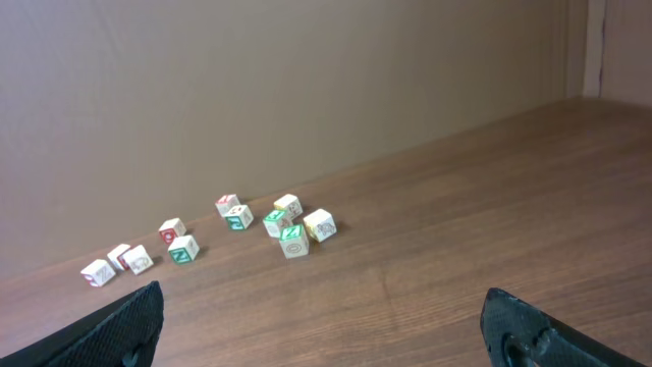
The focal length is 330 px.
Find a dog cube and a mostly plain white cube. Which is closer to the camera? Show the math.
Dog cube: at (98, 273), depth ≈ 51.5 cm
Mostly plain white cube: at (318, 220), depth ≈ 44.3 cm
Comparison: 44.3 < 51.5
Closer: mostly plain white cube
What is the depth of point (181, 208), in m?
0.639
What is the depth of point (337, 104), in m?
0.585
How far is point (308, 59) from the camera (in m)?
0.548
